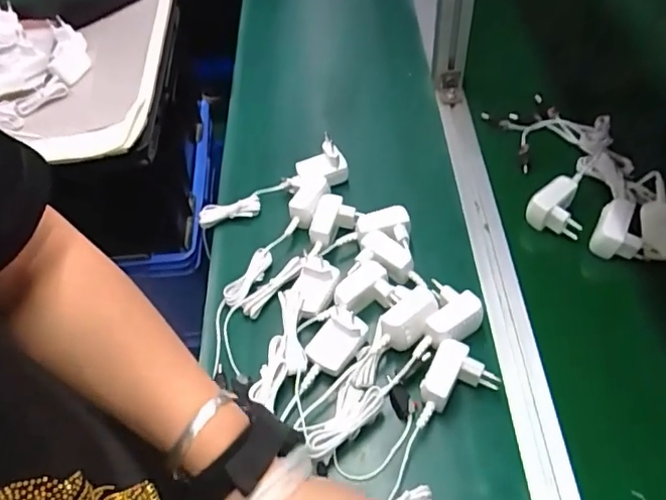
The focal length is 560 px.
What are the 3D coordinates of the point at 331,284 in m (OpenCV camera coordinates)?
(-0.001, 0.036, 0.588)

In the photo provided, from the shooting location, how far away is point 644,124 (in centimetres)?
111.5

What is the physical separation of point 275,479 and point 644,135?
108.7 cm

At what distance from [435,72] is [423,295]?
1.351ft

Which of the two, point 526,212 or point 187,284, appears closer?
point 526,212

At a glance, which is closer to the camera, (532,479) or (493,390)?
(532,479)

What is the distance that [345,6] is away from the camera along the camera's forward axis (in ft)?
3.14

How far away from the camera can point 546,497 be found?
0.47m

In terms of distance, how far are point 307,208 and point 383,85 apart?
0.38 m

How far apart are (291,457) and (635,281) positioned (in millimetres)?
444

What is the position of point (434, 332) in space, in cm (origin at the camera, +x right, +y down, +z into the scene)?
(9.9, 8.0, 54.9)

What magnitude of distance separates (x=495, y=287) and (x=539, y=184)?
0.15m

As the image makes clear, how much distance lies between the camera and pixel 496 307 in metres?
0.60

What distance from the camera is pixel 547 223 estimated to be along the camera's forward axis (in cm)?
64.1

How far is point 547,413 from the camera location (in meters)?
0.54

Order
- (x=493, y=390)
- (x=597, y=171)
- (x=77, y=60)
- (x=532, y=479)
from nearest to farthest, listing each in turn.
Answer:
(x=532, y=479)
(x=493, y=390)
(x=597, y=171)
(x=77, y=60)

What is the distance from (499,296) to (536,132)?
0.27 meters

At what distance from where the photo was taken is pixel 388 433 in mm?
528

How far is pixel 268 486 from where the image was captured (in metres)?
0.33

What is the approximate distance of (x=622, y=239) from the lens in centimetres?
59.7

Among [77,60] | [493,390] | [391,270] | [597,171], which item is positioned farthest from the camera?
[77,60]

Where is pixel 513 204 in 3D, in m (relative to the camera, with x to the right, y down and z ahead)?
(0.218, -0.056, 0.680)

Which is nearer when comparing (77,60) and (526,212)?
(526,212)
